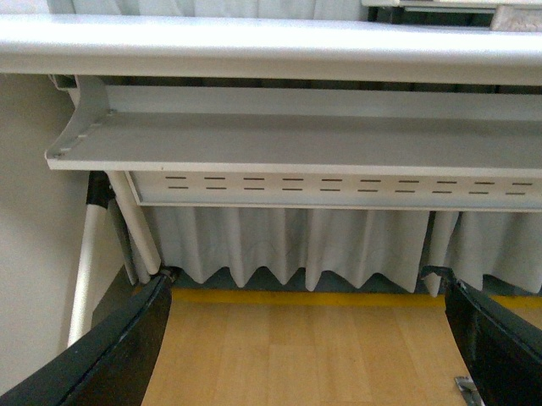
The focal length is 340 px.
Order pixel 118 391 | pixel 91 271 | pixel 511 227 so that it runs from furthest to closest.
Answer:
pixel 511 227 → pixel 91 271 → pixel 118 391

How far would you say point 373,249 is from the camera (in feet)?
3.21

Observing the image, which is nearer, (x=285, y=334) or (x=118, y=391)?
(x=118, y=391)

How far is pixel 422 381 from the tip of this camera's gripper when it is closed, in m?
0.80

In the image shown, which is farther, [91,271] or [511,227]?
[511,227]

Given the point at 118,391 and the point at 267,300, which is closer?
the point at 118,391

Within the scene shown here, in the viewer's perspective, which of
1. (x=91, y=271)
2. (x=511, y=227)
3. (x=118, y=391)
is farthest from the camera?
(x=511, y=227)

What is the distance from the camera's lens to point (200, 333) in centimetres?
83.6

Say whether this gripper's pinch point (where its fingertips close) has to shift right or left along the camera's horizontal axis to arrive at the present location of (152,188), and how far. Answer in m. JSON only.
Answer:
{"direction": "left", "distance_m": 0.254}

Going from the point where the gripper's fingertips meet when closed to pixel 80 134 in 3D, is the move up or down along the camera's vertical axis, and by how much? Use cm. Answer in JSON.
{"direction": "up", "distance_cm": 15.7}

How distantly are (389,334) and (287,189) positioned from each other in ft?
1.51

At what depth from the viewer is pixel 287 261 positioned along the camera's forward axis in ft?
3.17

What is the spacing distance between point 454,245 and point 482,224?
0.09 m

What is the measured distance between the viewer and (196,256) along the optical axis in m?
0.94

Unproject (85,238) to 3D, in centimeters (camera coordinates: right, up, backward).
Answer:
(-40.2, -6.5, -72.8)

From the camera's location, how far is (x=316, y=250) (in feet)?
3.04

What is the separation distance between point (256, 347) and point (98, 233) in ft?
1.48

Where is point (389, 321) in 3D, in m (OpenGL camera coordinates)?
(0.310, -0.296, -0.874)

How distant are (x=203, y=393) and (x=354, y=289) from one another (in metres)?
0.48

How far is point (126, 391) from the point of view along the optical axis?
0.08m

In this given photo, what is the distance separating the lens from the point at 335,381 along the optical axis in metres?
0.74

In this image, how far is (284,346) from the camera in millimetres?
814

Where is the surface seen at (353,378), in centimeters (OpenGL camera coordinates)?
(18.4, -37.9, -74.5)

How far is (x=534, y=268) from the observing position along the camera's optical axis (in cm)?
83.5

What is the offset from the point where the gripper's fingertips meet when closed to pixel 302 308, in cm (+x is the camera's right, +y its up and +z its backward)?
(7.7, -24.8, -80.5)

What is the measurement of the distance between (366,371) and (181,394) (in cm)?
40.8

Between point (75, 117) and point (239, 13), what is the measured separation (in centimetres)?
36.0
